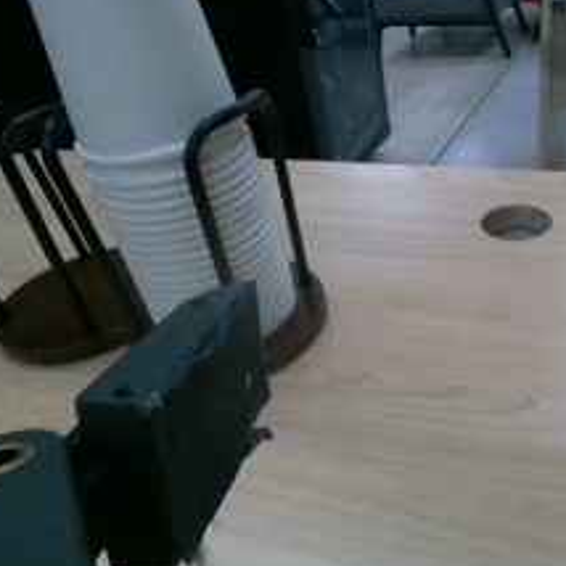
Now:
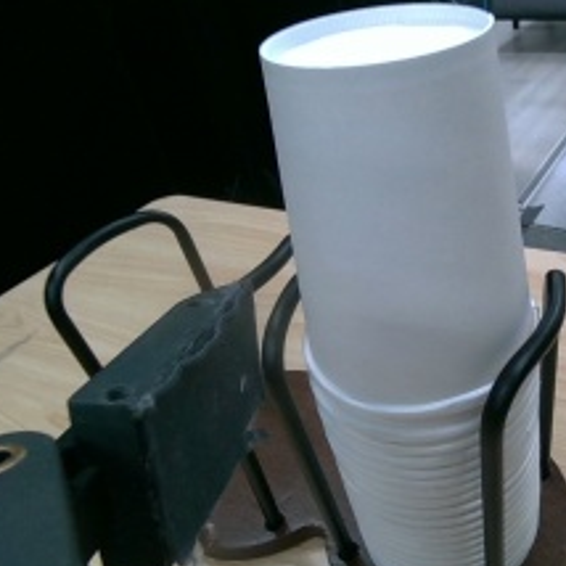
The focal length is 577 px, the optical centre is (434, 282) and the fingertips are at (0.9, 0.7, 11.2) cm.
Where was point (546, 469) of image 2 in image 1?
[306, 277]
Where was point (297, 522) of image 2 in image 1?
[110, 329]
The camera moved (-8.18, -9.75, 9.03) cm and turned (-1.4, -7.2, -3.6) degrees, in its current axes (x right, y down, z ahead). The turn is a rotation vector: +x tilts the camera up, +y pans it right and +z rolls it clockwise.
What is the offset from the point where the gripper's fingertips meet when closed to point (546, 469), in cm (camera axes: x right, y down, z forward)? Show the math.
Same point in image 1: (306, 277)
Lens distortion: small
With the camera's turn undone = (306, 277) rotated by (1.4, 7.2, 3.6) degrees = (381, 257)
Shift in y = 257 - 469 = -212 px
Pixels from centre = 257 - 282 = -25 px
Depth = (focal length * move down - pixels from centre * move ahead) / shift = (577 * (-9.75) - (-25) * 9.03) / (-212) = (-5625.75 - (-225.75)) / (-212) = -5400 / (-212) = 25.5 cm
Right of the camera = (x - centre x) * depth / focal length = (546 - 434) * 25.5 / 577 = 4.9 cm
Down from the camera = (y - centre y) * depth / focal length = (469 - 282) * 25.5 / 577 = 8.3 cm
From the fingertips = (right, down, depth) - fingertips = (4.9, 8.3, 25.5) - (0.9, 0.7, 11.2) = (4.0, 7.6, 14.3) cm
Between the fingers? no
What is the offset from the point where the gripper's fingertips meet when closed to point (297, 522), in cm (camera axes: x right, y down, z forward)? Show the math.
Same point in image 1: (110, 329)
Lens distortion: small
With the camera's turn undone = (110, 329) rotated by (1.4, 7.2, 3.6) degrees = (198, 295)
Shift in y = 295 - 522 = -227 px
Pixels from centre = 295 - 282 = 13 px
Depth = (focal length * move down - pixels from centre * move ahead) / shift = (577 * (-9.75) - 13 * 9.03) / (-227) = (-5625.75 - 117.39) / (-227) = -5743.14 / (-227) = 25.3 cm
Right of the camera = (x - centre x) * depth / focal length = (297 - 434) * 25.3 / 577 = -6.0 cm
Down from the camera = (y - centre y) * depth / focal length = (522 - 282) * 25.3 / 577 = 10.5 cm
From the fingertips = (right, down, depth) - fingertips = (-6.0, 10.5, 25.3) - (0.9, 0.7, 11.2) = (-6.9, 9.8, 14.1) cm
Between the fingers? no
